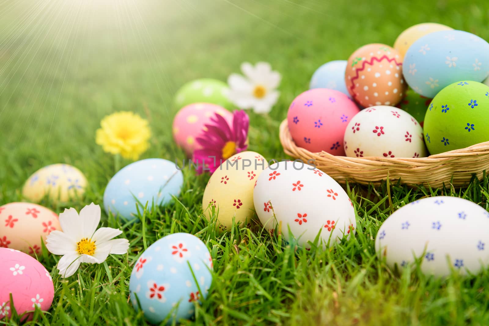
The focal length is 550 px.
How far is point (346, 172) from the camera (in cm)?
34.3
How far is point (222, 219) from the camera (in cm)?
33.4
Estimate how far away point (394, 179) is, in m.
0.337
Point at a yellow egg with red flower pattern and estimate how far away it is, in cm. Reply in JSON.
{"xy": [55, 184], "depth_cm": 40.0}
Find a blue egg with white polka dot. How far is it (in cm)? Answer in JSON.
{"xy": [141, 187], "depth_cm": 36.3}
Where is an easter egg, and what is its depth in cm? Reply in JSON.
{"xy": [303, 204], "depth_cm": 30.4}
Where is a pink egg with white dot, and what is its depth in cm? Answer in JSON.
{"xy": [321, 120], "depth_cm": 36.6}
